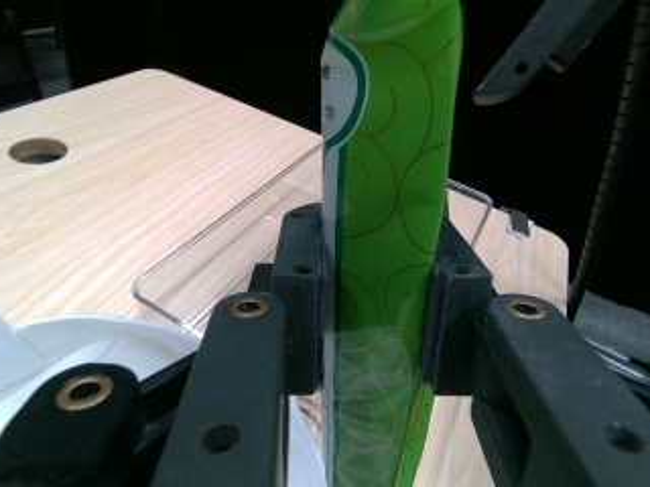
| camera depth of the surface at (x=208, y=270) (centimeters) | 35.7 |
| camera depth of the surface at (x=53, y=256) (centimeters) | 33.4 |
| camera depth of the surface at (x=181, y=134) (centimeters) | 50.6 |
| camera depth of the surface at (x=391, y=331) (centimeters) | 8.8 |
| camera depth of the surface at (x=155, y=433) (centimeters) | 6.4 |
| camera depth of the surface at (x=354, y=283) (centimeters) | 8.5 |
